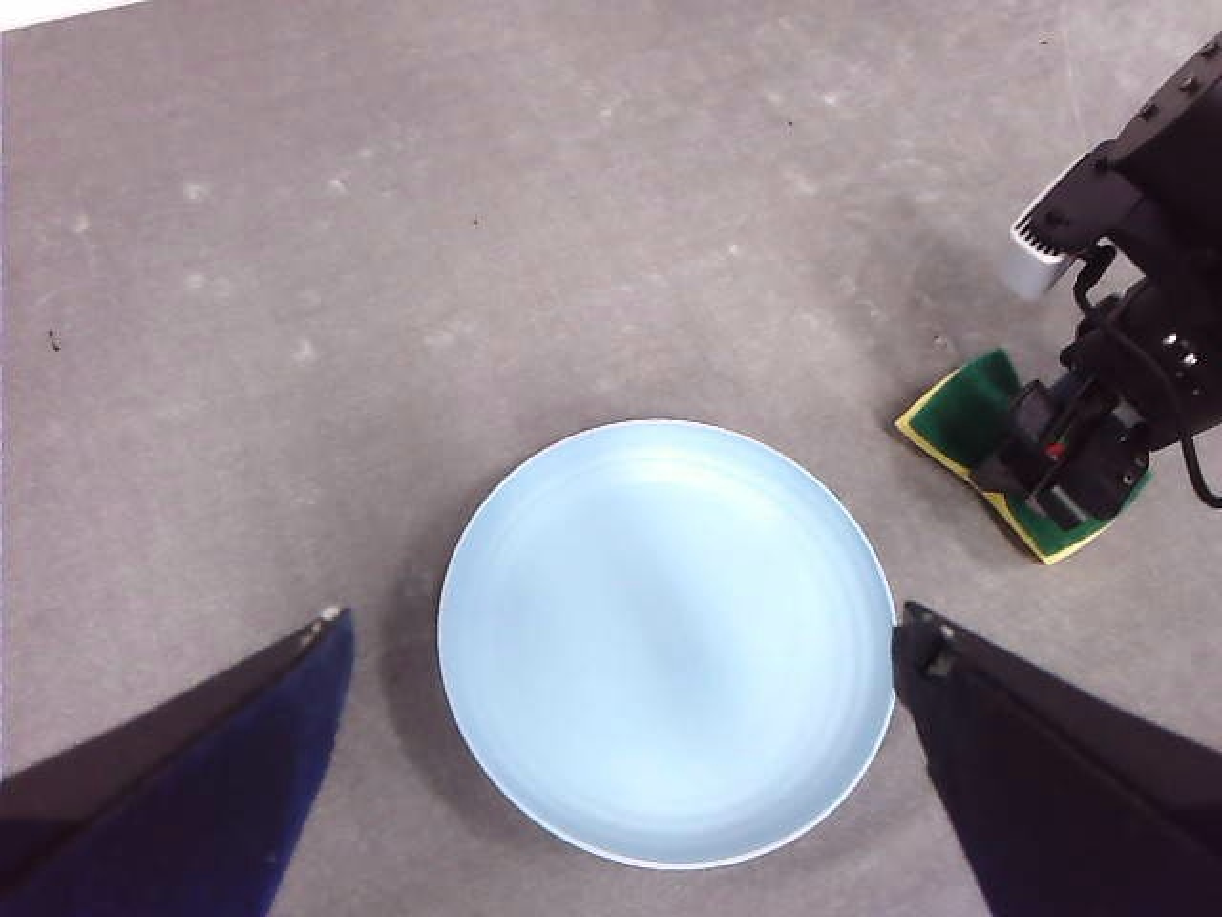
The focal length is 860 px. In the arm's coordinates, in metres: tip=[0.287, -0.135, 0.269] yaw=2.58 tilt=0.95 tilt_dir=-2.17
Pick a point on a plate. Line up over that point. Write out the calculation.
Plate: pixel (667, 640)
Going straight down, the gripper lands at: (599, 888)
Error right in the picture ≈ 0.030 m
Error up in the picture ≈ 0.099 m
Picture right, in the arm's axes = (cos(yaw), sin(yaw)) = (cos(2.58), sin(2.58)) = (-0.846, 0.533)
Picture up, in the arm's axes = (-sin(yaw), cos(yaw)) = (-0.533, -0.846)
Move = error right × picture right + error up × picture up = 0.030 × (-0.846, 0.533) + 0.099 × (-0.533, -0.846) = (-0.078, -0.068) m
New position = tip + move = (0.287, -0.135) + (-0.078, -0.068) = (0.209, -0.203) m
Length of the move = √((-0.078)² + (-0.068)²) = 0.103 m
Lined up before moving (within 0.02 m)? 0.103 ≥ 0.02, so no
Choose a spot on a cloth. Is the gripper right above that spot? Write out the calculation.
Cloth: pixel (965, 405)
Going straight down, the gripper lands at: (599, 888)
Error right in the picture ≈ 0.180 m
Error up in the picture ≈ 0.210 m
Picture right, in the arm's axes = (cos(yaw), sin(yaw)) = (cos(2.58), sin(2.58)) = (-0.846, 0.533)
Picture up, in the arm's axes = (-sin(yaw), cos(yaw)) = (-0.533, -0.846)
Move = error right × picture right + error up × picture up = 0.180 × (-0.846, 0.533) + 0.210 × (-0.533, -0.846) = (-0.264, -0.082) m
New position = tip + move = (0.287, -0.135) + (-0.264, -0.082) = (0.023, -0.217) m
Length of the move = √((-0.264)² + (-0.082)²) = 0.276 m
Lined up (within 0.02 m)? 0.276 ≥ 0.02, so no
